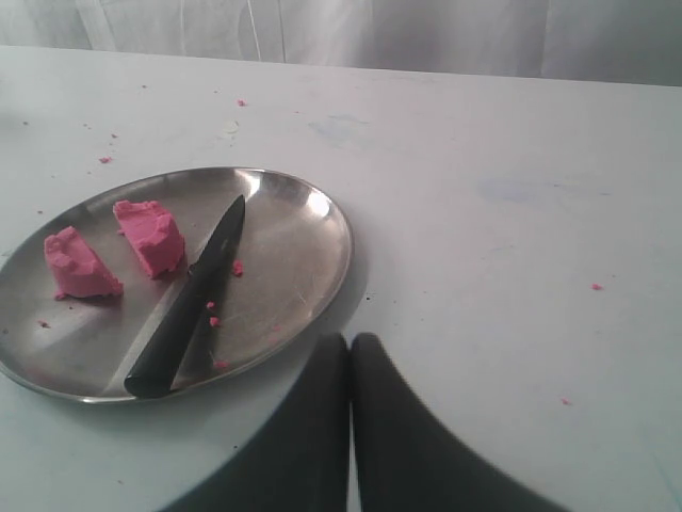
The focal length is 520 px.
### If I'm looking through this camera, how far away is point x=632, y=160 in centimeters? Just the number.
52.1

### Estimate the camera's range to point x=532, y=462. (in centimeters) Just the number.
27.2

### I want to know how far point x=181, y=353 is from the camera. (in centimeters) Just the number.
32.0

